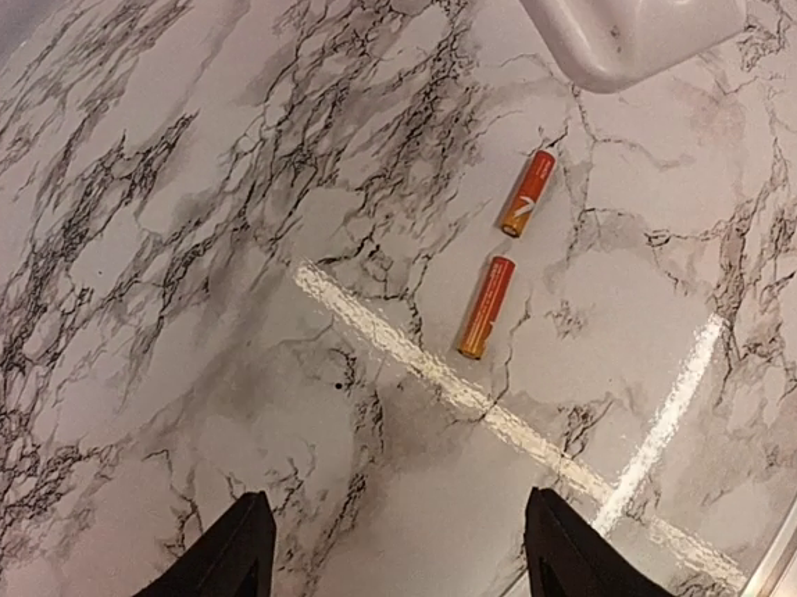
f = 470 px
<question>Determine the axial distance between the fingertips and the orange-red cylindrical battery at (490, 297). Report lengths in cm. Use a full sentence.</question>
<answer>Only counting the approach direction, the orange-red cylindrical battery at (490, 297) is forward of the fingertip plane by 10.5 cm.</answer>
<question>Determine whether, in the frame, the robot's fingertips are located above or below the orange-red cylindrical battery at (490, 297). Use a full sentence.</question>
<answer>The robot's fingertips appear below the orange-red cylindrical battery at (490, 297) in the frame.</answer>
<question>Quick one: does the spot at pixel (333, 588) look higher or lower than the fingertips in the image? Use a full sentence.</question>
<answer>In the image, the spot at pixel (333, 588) appears lower than the fingertips.</answer>
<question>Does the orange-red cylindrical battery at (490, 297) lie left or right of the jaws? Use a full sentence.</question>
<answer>To grasp the orange-red cylindrical battery at (490, 297), the jaws have to slide right.</answer>
